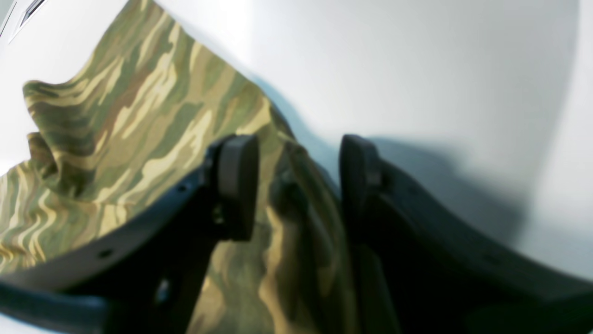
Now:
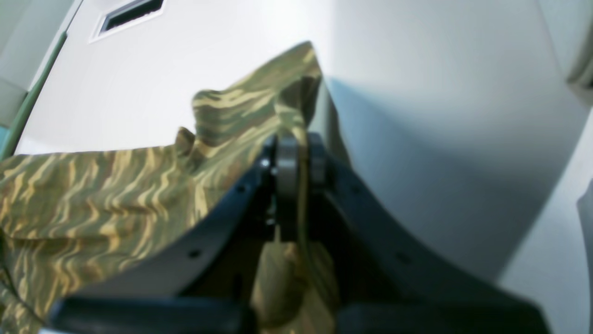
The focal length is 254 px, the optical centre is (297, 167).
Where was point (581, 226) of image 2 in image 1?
out of view
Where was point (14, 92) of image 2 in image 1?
out of view
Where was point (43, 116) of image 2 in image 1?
out of view
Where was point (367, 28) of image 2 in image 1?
out of view
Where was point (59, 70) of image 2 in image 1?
out of view
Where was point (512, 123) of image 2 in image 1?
out of view
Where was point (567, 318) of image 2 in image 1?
out of view
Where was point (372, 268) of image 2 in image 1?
on the gripper
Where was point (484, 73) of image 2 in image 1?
out of view
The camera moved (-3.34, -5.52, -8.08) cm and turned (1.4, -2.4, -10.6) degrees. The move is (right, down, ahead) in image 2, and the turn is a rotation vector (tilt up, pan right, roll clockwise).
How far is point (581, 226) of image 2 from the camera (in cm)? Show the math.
Same point in image 1: out of view, so can't triangulate
Estimated depth ≈ 15.2 cm
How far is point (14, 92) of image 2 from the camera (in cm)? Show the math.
Same point in image 1: out of view, so can't triangulate
Estimated depth ≈ 57.7 cm
